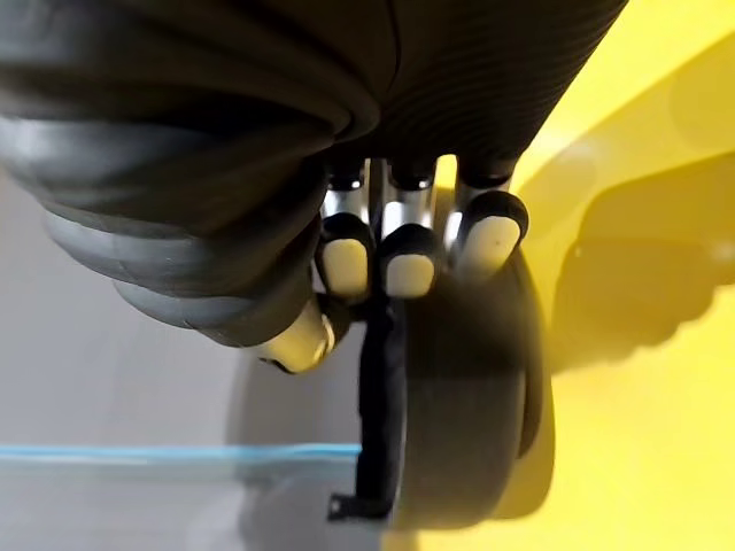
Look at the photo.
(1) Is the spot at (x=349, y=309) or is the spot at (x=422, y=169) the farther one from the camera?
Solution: spot at (x=349, y=309)
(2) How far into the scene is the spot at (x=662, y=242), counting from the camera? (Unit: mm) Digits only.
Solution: 122
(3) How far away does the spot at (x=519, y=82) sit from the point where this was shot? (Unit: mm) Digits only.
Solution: 79
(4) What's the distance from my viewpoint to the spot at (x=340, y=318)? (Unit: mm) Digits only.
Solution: 129
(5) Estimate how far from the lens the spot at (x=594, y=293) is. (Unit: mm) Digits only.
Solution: 138
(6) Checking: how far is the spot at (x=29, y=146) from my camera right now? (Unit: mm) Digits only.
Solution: 50
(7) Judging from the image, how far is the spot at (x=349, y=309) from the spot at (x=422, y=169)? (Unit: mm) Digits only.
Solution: 55
